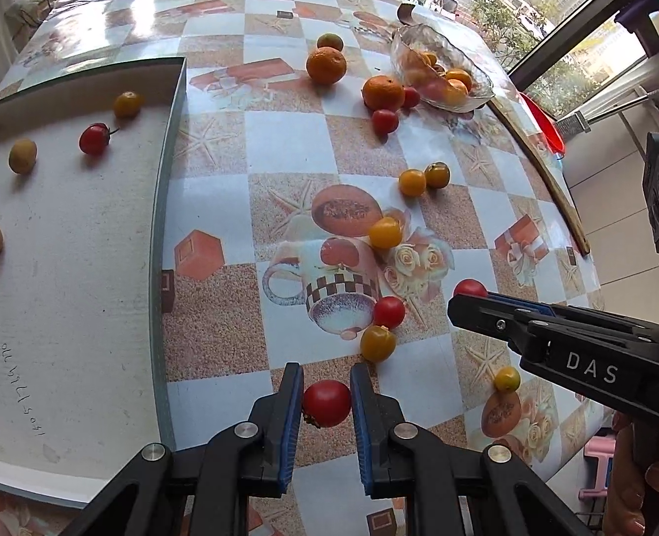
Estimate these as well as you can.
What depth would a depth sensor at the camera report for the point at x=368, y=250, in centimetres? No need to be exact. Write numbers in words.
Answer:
Twenty-one centimetres
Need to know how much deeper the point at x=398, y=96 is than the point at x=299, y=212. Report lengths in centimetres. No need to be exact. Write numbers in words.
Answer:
Four centimetres
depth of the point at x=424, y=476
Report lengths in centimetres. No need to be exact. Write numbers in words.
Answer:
Six centimetres
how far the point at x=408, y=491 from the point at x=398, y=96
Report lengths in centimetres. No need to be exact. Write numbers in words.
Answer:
Twenty-seven centimetres
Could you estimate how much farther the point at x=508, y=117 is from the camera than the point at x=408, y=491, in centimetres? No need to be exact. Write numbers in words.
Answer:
Twenty-seven centimetres
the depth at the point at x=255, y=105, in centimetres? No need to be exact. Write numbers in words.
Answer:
Twenty-two centimetres
